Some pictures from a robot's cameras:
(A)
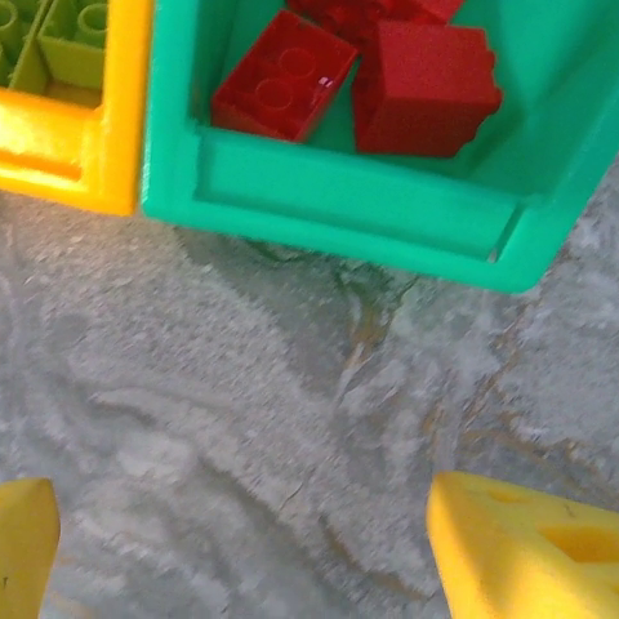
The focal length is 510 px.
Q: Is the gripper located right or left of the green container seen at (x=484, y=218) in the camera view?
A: Left
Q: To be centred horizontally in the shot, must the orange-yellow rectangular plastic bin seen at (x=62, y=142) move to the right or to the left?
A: Right
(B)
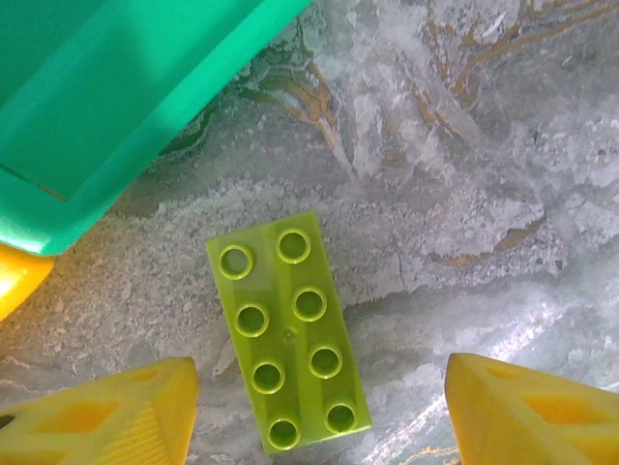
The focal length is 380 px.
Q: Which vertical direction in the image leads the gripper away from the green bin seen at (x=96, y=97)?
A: Down
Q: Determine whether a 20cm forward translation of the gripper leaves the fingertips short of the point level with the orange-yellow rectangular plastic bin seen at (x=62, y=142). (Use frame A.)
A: Nope
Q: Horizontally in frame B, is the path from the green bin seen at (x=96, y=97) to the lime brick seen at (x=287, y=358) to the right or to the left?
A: Right
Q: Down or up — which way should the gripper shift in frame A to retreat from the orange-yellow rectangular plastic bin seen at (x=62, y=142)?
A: Down
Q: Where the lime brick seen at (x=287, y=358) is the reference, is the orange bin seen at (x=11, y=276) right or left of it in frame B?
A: Left
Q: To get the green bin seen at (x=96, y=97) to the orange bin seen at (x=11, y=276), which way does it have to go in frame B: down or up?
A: Down
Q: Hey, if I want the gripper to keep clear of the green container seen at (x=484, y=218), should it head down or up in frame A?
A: Down
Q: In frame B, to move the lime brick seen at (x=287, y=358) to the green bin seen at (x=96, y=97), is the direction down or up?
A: Up
